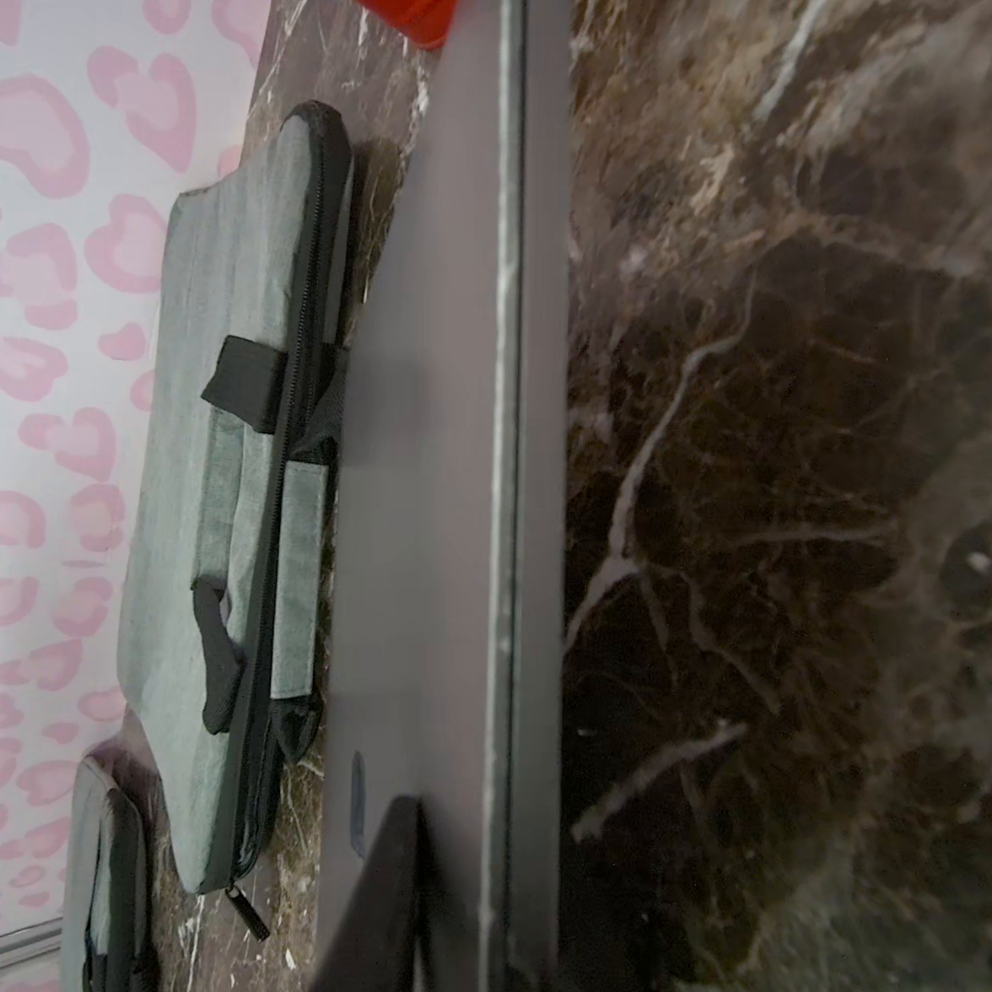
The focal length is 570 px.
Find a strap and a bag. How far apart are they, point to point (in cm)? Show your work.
Strap: at (246, 384), depth ≈ 27.4 cm
Bag: at (218, 616), depth ≈ 29.8 cm
Gap across the image ≈ 11.2 cm
Depth gap = 29.8 − 27.4 = 2.4 cm
Distance = √(gap across the image² + depth gap²) = √(11.2² + 2.4²) = 11.5 cm
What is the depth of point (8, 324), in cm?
46.1
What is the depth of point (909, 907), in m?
0.104
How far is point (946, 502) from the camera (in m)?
0.104
